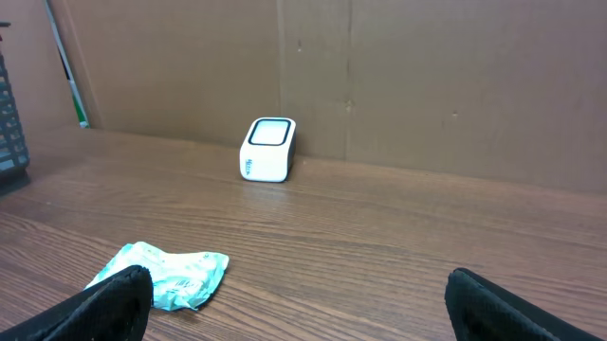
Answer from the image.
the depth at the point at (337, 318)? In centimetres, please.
Approximately 30.0 cm.
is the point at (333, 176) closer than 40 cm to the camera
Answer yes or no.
No.
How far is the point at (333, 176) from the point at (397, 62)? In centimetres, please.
Approximately 23.6 cm.
